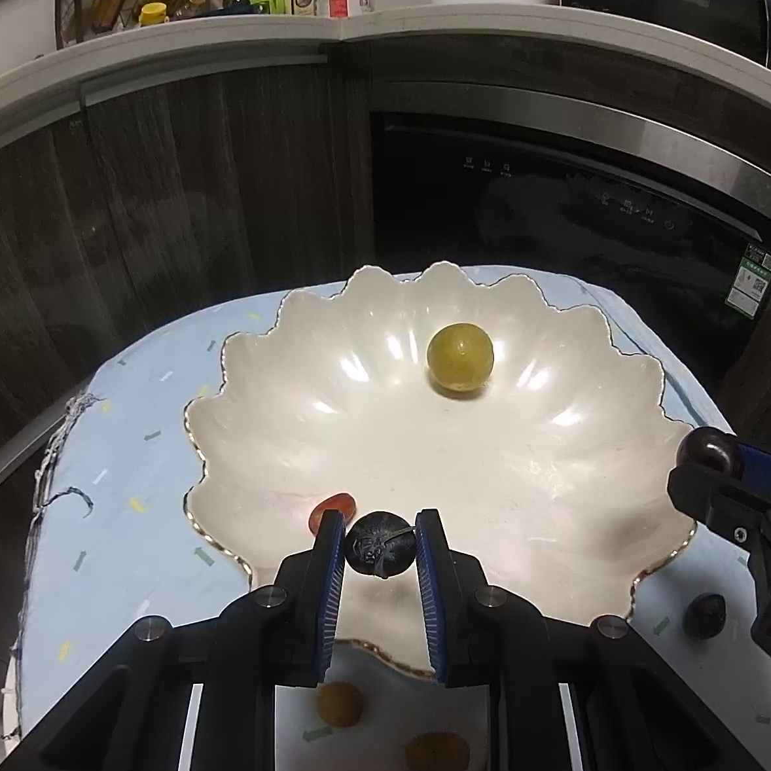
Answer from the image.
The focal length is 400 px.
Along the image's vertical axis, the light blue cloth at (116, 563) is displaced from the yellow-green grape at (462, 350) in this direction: down.
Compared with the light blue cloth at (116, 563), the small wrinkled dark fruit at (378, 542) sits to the right in the photo.
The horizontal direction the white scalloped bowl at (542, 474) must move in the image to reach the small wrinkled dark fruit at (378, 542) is left.
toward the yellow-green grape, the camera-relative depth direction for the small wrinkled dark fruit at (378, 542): farther
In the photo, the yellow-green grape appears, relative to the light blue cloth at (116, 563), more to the right.
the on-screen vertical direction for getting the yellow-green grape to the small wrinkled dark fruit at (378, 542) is down
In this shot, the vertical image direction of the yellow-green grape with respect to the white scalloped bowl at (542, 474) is up.
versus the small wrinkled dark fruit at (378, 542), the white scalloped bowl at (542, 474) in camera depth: farther
